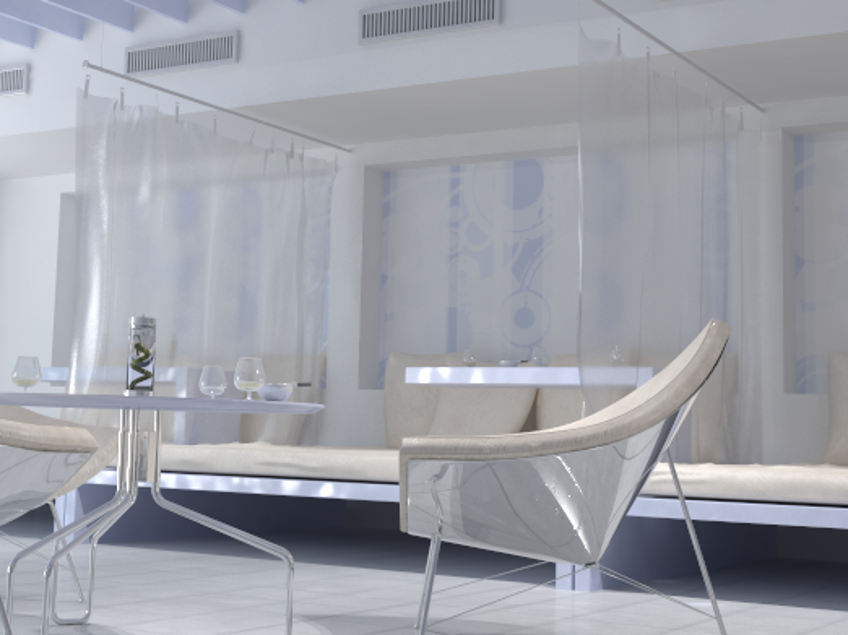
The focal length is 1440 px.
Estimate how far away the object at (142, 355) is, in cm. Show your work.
Endpoints: (142, 316), (140, 395)
Actual span: about 17.9 cm
Span in pixels = sqrt((142 - 140)^2 + (395 - 316)^2) = 79 px
Distance = focal length * actual span / span in pixels = 1440 * 17.9 / 79 = 326.3 cm
